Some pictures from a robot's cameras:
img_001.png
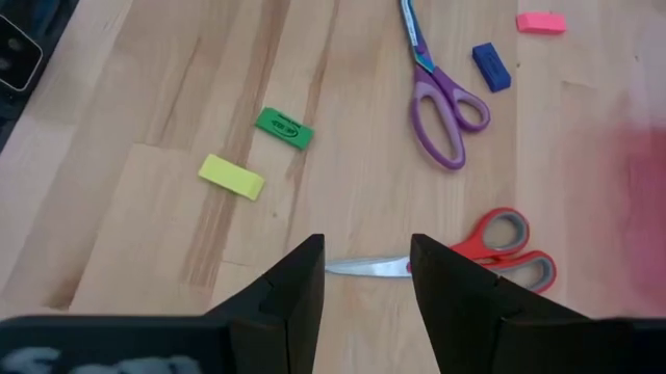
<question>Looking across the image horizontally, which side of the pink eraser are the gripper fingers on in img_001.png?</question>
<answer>left</answer>
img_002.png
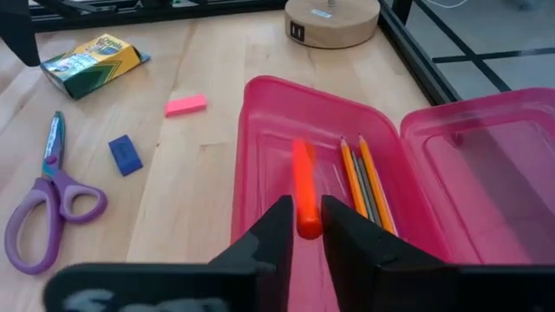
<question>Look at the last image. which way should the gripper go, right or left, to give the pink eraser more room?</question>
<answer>right</answer>
